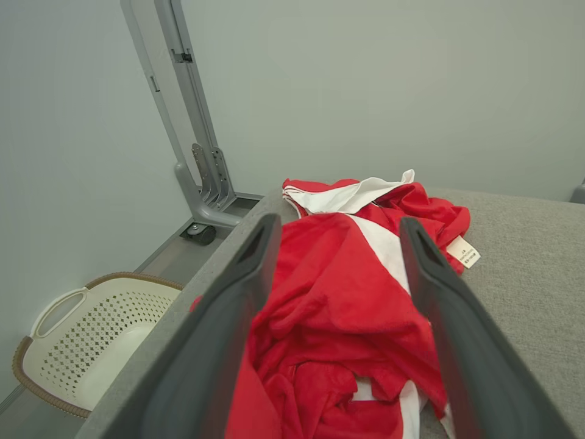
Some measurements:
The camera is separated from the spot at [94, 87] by 0.537 metres.
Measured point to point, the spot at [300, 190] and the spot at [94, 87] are 0.445 metres apart.
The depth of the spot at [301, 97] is 0.635 metres.
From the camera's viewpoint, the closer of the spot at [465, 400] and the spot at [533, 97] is the spot at [465, 400].
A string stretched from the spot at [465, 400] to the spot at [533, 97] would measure 0.652 metres.
